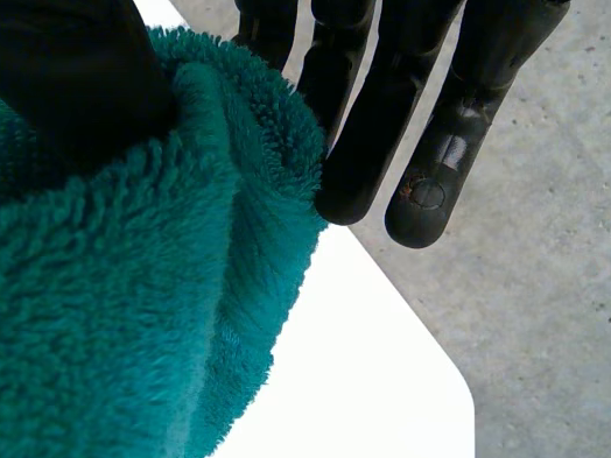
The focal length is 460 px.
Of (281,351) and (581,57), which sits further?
(581,57)

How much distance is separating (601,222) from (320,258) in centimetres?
35.7

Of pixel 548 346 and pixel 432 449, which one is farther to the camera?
pixel 548 346

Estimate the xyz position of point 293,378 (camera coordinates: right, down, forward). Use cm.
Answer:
(-1.0, 12.4, 38.0)

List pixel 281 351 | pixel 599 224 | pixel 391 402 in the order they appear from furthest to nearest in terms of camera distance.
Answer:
pixel 599 224
pixel 391 402
pixel 281 351

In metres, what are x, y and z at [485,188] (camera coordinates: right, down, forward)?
(0.239, -0.054, 0.629)

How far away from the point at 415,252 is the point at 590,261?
218 millimetres

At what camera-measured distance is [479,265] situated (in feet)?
2.155

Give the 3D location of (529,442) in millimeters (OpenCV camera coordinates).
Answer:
(335, 320, 702)

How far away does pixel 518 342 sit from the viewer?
669mm

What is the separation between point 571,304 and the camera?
2.075ft

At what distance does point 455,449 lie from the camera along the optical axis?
1.748 feet

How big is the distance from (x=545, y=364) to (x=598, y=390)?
0.241 ft

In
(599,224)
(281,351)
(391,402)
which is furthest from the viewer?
(599,224)

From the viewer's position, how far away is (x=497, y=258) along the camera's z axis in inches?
25.48

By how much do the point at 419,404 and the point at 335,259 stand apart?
196mm

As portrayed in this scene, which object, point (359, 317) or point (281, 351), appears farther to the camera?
point (359, 317)

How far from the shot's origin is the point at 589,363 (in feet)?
2.117

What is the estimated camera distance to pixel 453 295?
0.681m

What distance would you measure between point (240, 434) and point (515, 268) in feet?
1.573

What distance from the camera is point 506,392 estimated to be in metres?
0.693

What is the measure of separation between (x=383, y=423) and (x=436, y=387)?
180mm

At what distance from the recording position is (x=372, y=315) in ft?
1.889
